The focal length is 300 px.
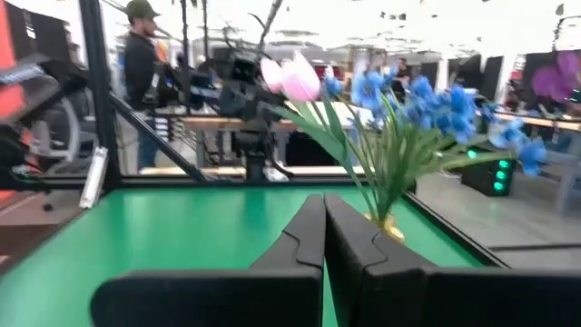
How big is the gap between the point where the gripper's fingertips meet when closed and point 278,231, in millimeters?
458

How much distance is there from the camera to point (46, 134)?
2444mm

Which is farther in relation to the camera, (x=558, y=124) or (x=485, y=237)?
(x=558, y=124)

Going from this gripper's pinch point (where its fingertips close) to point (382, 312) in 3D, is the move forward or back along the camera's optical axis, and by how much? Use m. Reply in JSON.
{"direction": "back", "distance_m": 0.058}

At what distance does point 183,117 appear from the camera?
2067 millimetres

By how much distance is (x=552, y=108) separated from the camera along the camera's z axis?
295.5cm

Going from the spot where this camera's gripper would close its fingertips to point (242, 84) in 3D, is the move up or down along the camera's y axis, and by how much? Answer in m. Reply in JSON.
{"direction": "up", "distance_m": 0.159}

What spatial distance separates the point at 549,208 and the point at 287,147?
2.515m

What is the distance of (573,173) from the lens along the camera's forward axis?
2.511 meters

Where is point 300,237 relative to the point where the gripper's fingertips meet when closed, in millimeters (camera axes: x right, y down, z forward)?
(-8, 0, -38)

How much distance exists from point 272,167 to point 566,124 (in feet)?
9.703

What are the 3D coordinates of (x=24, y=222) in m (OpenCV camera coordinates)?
(-2.043, 0.480, 2.251)

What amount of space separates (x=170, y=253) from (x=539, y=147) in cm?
48.6

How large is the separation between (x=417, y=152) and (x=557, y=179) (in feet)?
11.463

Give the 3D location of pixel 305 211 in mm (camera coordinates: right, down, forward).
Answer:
(5, 15, 89)

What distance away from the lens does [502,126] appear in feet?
1.032

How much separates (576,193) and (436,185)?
1.125 metres

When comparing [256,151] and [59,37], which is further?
[59,37]

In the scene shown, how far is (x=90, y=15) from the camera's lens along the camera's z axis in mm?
634

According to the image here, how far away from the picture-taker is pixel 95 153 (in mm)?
697

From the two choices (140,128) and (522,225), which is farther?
(522,225)

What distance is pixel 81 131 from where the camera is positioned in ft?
8.107

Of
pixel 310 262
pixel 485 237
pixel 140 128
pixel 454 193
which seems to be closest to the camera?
pixel 310 262

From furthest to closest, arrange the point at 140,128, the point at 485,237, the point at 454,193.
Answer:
the point at 454,193, the point at 485,237, the point at 140,128

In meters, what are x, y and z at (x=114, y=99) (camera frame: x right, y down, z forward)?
(-0.407, -0.143, 0.683)

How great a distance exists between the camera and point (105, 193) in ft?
2.277

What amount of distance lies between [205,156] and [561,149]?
3131mm
